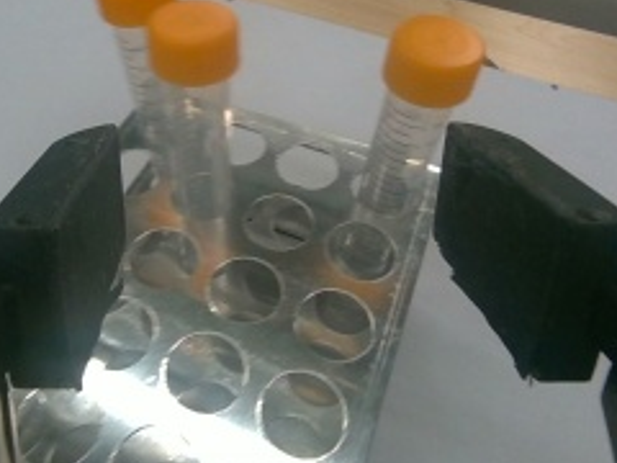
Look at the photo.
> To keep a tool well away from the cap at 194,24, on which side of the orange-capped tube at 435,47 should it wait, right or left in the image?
right
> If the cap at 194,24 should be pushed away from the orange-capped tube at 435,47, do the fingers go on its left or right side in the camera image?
right
